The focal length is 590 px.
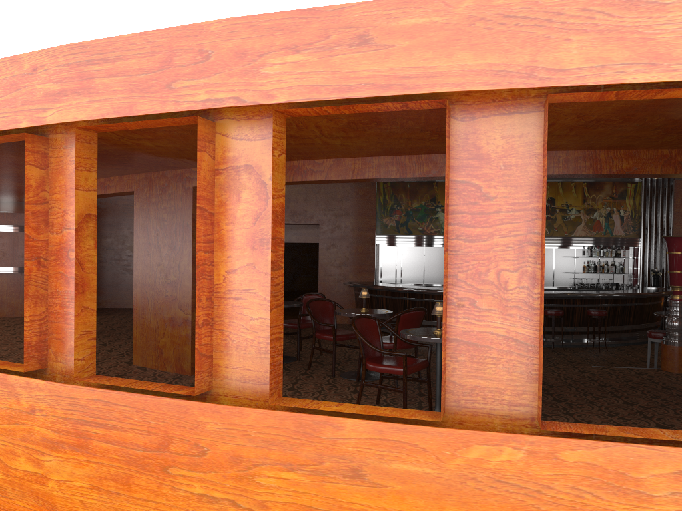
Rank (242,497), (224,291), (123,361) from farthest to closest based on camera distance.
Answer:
(123,361)
(224,291)
(242,497)

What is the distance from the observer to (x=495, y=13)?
250 cm

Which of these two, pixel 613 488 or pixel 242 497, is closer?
pixel 613 488

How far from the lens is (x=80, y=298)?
134 inches

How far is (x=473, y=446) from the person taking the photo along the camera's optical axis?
2552mm

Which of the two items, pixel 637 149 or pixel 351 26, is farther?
pixel 637 149

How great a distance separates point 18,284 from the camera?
11.6m

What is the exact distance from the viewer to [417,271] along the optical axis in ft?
48.6

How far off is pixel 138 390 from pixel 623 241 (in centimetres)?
1324

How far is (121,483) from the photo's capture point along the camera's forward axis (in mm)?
3167

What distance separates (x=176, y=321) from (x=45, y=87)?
357cm

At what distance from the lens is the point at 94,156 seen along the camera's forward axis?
3475 mm

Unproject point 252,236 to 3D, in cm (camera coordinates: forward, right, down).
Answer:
(310, -47, -14)

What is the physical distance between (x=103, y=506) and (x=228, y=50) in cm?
250

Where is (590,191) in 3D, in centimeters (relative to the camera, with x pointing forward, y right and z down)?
(1409, 595, -171)

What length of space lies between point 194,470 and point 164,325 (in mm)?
3880

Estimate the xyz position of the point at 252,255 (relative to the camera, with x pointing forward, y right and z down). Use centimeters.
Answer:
(310, -47, -4)

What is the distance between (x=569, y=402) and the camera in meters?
5.48

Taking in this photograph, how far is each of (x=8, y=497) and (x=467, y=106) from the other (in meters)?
3.45

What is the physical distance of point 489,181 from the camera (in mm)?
2730

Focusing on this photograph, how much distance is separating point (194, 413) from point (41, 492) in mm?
1217

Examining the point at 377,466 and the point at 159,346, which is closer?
the point at 377,466

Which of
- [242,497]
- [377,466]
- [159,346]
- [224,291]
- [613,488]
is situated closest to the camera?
[613,488]
